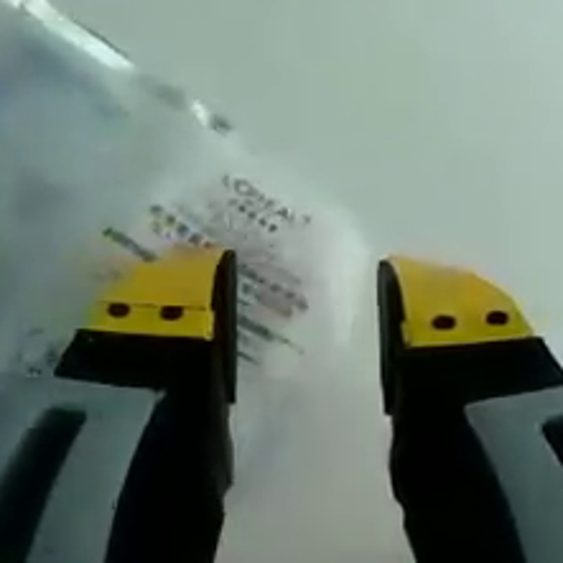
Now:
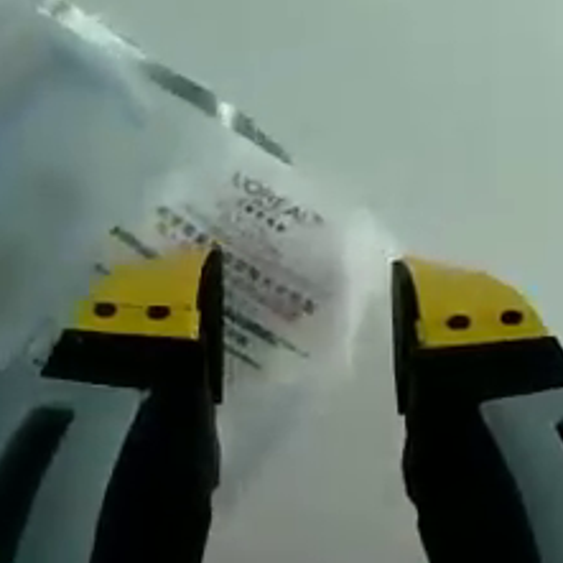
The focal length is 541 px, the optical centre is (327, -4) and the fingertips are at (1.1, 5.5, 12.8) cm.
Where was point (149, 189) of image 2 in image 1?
[139, 189]
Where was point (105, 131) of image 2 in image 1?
[88, 128]
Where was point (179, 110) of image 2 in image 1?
[160, 111]
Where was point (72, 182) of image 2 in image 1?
[60, 179]
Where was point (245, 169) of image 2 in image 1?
[234, 170]
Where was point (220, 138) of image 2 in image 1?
[204, 140]
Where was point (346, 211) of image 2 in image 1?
[330, 213]
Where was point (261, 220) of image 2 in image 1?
[253, 220]
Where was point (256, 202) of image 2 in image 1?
[247, 203]
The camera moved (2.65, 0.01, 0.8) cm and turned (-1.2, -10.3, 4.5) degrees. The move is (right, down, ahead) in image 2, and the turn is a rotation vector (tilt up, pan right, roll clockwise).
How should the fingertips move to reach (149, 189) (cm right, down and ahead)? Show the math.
In image 1: (139, 189)
Lens distortion: large, but it has little effect on this depth
With the camera's turn undone = (139, 189) rotated by (1.2, 10.3, -4.5) degrees = (258, 178)
Shift in x = 258 - 149 = 109 px
Pixels from centre = 258 - 327 = -69 px
Depth = (focal length * move right - pixels from centre * move ahead) / shift = (541 * 2.65 - (-69) * 0.8) / 109 = (1433.65 - (-55.2)) / 109 = 1488.85 / 109 = 13.7 cm
Right of the camera ~ -4.9 cm
Down from the camera ~ 5.3 cm
Offset = (right, down, depth) - fingertips = (-4.9, 5.3, 13.7) - (1.1, 5.5, 12.8) = (-6.0, -0.2, 0.9) cm
Would closing now pinch that exact spot? no
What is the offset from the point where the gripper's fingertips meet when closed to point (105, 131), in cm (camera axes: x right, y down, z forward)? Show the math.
In image 1: (88, 128)
Lens distortion: large, but it has little effect on this depth
With the camera's turn undone = (88, 128) rotated by (1.2, 10.3, -4.5) degrees = (207, 122)
Shift in x = 207 - 105 = 102 px
Pixels from centre = 207 - 327 = -120 px
Depth = (focal length * move right - pixels from centre * move ahead) / shift = (541 * 2.65 - (-120) * 0.8) / 102 = (1433.65 - (-96)) / 102 = 1529.65 / 102 = 15.0 cm
Right of the camera ~ -6.7 cm
Down from the camera ~ 4.1 cm
Offset = (right, down, depth) - fingertips = (-6.7, 4.1, 15.0) - (1.1, 5.5, 12.8) = (-7.8, -1.4, 2.2) cm
Would closing now pinch that exact spot? no
